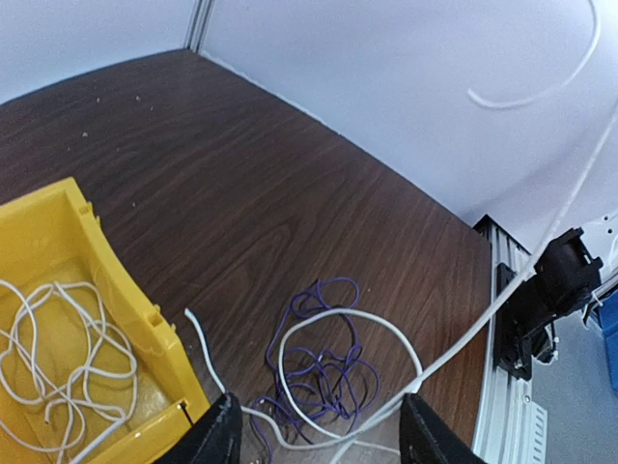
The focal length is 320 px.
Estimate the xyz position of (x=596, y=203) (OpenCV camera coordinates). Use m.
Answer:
(0.503, -0.070, 0.436)

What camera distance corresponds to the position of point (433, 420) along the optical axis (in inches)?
2.84

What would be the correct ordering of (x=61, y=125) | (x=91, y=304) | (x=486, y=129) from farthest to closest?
1. (x=486, y=129)
2. (x=61, y=125)
3. (x=91, y=304)

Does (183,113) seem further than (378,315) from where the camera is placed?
Yes

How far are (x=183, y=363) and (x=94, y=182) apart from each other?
234 millimetres

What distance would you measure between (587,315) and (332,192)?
0.59 metres

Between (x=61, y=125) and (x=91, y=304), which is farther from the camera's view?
(x=61, y=125)

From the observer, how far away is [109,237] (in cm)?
24.7

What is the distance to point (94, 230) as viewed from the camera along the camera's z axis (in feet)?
0.54

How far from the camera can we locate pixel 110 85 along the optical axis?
38.0 centimetres

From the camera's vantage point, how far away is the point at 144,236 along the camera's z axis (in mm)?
263

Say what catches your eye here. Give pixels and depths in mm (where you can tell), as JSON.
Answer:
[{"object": "purple cable", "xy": [324, 373]}, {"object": "yellow bin", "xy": [96, 243], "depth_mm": 160}]

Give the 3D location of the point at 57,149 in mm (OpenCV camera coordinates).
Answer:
(-292, -104, 274)

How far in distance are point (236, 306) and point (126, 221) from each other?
0.13 meters

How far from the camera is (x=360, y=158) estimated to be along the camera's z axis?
50.5cm

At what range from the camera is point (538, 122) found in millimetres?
423

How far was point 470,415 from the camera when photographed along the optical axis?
0.28 m

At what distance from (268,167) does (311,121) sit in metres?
0.17
